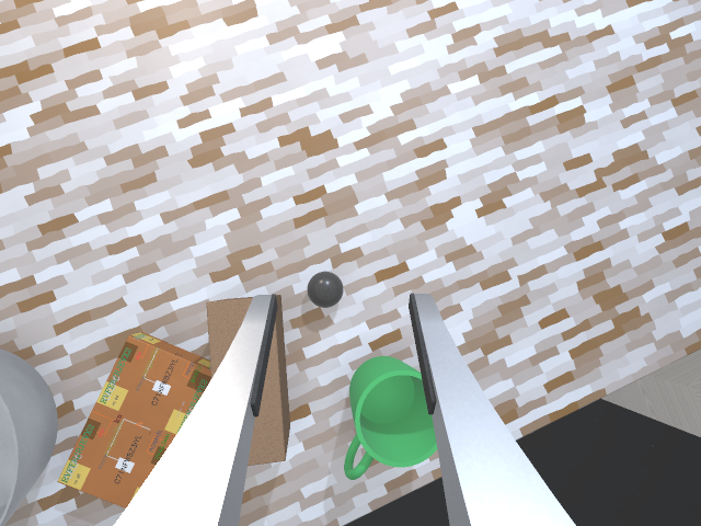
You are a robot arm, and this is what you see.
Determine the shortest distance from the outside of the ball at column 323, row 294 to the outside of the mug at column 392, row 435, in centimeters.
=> 7.9cm
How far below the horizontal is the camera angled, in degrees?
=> 83°
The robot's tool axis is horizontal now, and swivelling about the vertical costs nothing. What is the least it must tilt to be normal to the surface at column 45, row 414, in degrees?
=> 15°
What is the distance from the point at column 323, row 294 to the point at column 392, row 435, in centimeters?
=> 17.7cm
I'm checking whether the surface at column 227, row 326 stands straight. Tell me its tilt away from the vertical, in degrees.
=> 90°
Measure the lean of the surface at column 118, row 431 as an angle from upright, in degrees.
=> 90°
